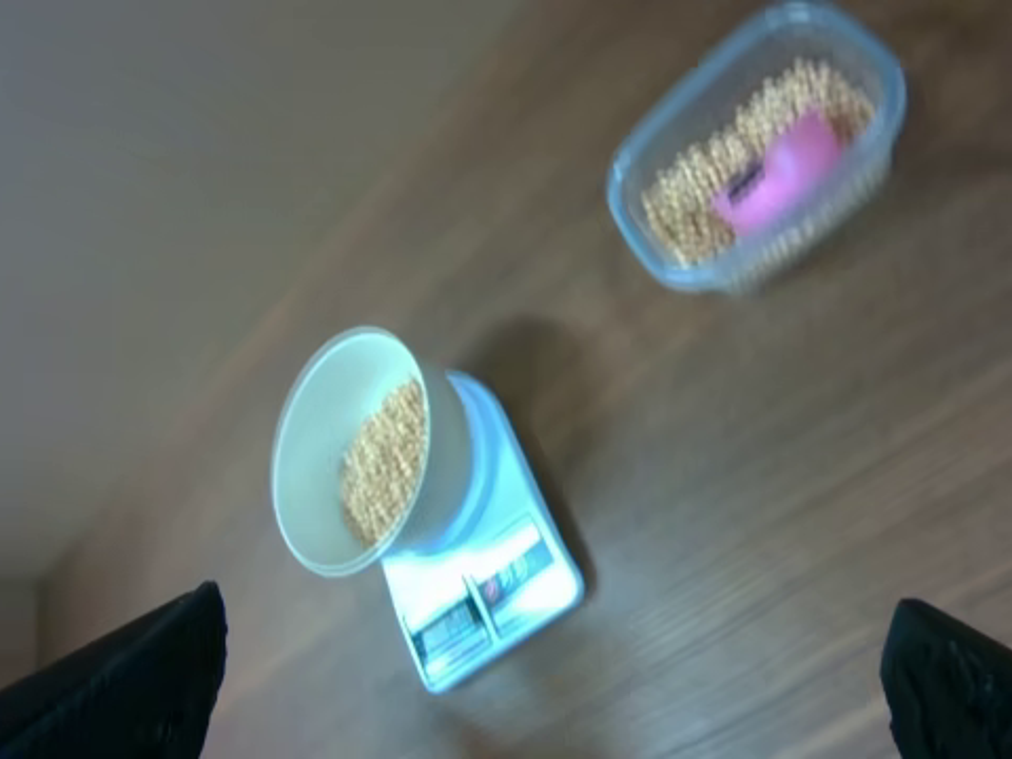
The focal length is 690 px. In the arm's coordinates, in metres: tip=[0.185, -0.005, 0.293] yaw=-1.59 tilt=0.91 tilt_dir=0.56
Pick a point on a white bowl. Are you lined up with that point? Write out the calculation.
White bowl: pixel (363, 361)
Going straight down, the gripper lands at: (917, 596)
Offset right in the picture: about -0.338 m
Offset up in the picture: about 0.164 m
Picture right, in the arm's axes = (cos(yaw), sin(yaw)) = (cos(-1.59), sin(-1.59)) = (-0.019, -1.000)
Picture up, in the arm's axes = (-sin(yaw), cos(yaw)) = (1.000, -0.019)
Move = offset right * picture right + offset up * picture up = -0.338 * (-0.019, -1.000) + 0.164 * (1.000, -0.019) = (0.170, 0.335) m
New position = tip + move = (0.185, -0.005) + (0.170, 0.335) = (0.355, 0.330) m
Distance to move = sqrt(0.170^2 + 0.335^2) = 0.376 m
Lined up (within 0.02 m)? 0.376 >= 0.02, so no
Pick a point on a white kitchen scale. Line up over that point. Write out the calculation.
White kitchen scale: pixel (481, 589)
Going straight down, the gripper lands at: (917, 596)
Offset right in the picture: about -0.270 m
Offset up in the picture: about 0.002 m
Picture right, in the arm's axes = (cos(yaw), sin(yaw)) = (cos(-1.59), sin(-1.59)) = (-0.019, -1.000)
Picture up, in the arm's axes = (-sin(yaw), cos(yaw)) = (1.000, -0.019)
Move = offset right * picture right + offset up * picture up = -0.270 * (-0.019, -1.000) + 0.002 * (1.000, -0.019) = (0.007, 0.270) m
New position = tip + move = (0.185, -0.005) + (0.007, 0.270) = (0.192, 0.265) m
Distance to move = sqrt(0.007^2 + 0.270^2) = 0.270 m
Lined up to begin with (within 0.02 m)? 0.270 >= 0.02, so no
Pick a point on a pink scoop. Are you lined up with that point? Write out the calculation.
Pink scoop: pixel (766, 190)
Going straight down, the gripper lands at: (917, 596)
Offset right in the picture: about -0.033 m
Offset up in the picture: about 0.200 m
Picture right, in the arm's axes = (cos(yaw), sin(yaw)) = (cos(-1.59), sin(-1.59)) = (-0.019, -1.000)
Picture up, in the arm's axes = (-sin(yaw), cos(yaw)) = (1.000, -0.019)
Move = offset right * picture right + offset up * picture up = -0.033 * (-0.019, -1.000) + 0.200 * (1.000, -0.019) = (0.201, 0.029) m
New position = tip + move = (0.185, -0.005) + (0.201, 0.029) = (0.386, 0.024) m
Distance to move = sqrt(0.201^2 + 0.029^2) = 0.203 m
Lined up (within 0.02 m)? 0.203 >= 0.02, so no
